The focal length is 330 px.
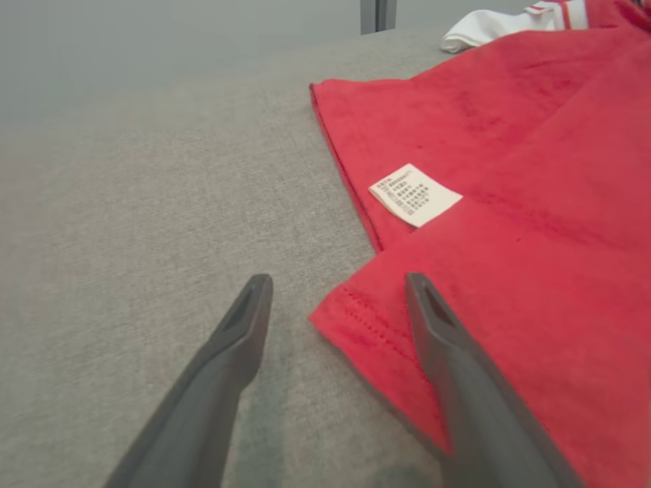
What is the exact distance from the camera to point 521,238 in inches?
4.58

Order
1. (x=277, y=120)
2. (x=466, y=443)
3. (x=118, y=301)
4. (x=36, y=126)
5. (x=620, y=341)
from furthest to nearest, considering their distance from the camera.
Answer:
(x=36, y=126)
(x=277, y=120)
(x=118, y=301)
(x=620, y=341)
(x=466, y=443)

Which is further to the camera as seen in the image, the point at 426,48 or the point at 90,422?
the point at 426,48

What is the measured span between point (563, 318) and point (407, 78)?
0.161 metres

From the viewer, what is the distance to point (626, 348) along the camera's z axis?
0.293 feet

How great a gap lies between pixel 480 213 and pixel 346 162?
2.58 inches

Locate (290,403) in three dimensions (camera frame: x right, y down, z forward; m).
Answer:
(-0.010, 0.048, 0.099)

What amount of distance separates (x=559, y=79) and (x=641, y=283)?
11.5 centimetres

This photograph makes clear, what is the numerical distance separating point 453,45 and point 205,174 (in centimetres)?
19.7

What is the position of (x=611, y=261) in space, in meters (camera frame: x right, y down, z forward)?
(0.097, 0.006, 0.104)

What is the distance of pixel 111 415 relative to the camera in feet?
0.336

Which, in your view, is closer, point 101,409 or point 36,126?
point 101,409

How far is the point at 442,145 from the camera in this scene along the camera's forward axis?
0.521 feet

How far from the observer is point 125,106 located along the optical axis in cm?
24.7

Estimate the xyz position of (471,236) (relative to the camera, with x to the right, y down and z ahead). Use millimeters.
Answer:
(54, -3, 120)

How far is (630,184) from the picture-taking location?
0.377 feet

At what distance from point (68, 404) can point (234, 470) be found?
2.39 inches

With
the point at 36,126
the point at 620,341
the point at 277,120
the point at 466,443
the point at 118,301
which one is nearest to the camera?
the point at 466,443

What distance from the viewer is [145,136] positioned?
0.208 meters

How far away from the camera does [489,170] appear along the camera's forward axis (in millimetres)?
138

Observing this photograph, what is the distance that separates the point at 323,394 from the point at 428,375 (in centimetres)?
3.4

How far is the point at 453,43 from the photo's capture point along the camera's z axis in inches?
9.21
